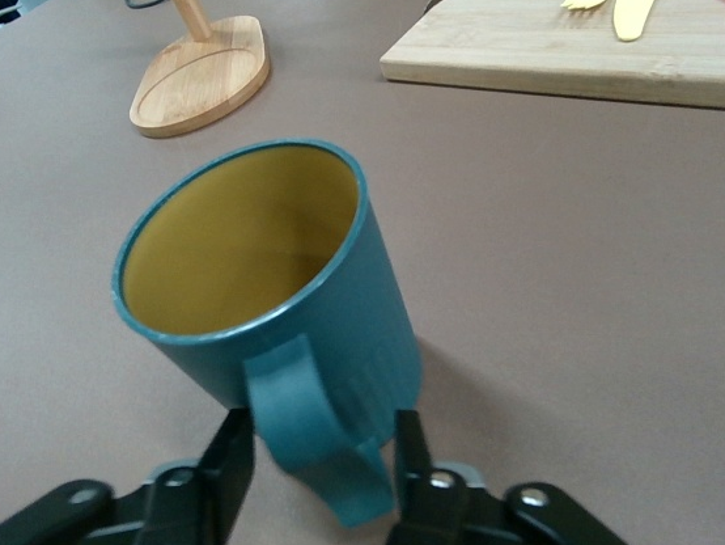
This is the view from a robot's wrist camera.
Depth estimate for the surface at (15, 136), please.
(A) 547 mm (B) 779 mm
A
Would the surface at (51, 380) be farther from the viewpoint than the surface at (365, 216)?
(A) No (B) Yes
B
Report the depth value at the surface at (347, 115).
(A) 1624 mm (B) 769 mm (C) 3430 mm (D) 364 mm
D
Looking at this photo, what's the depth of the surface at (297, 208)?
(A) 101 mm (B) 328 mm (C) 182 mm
C
